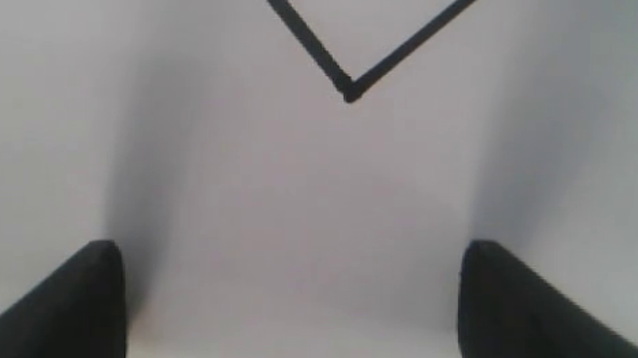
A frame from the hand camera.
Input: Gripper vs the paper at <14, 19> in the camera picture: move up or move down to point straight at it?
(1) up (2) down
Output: (1)
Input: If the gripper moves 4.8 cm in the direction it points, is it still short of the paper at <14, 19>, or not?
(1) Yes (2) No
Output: (2)
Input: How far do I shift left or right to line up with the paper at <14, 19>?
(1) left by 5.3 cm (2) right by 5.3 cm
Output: (1)
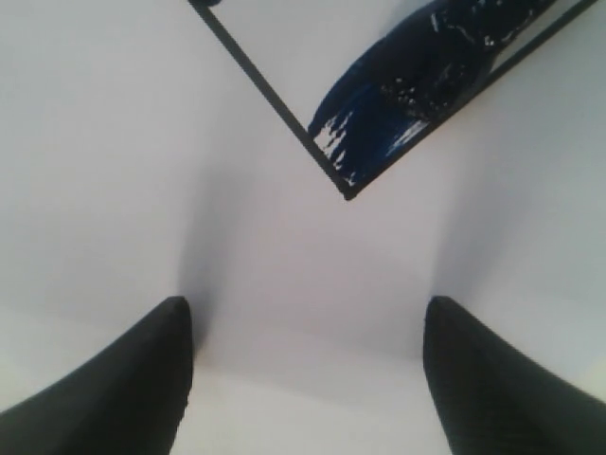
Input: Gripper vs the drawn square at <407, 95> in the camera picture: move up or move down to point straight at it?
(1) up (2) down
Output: (1)
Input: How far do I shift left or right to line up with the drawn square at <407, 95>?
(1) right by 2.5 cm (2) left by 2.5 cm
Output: (1)
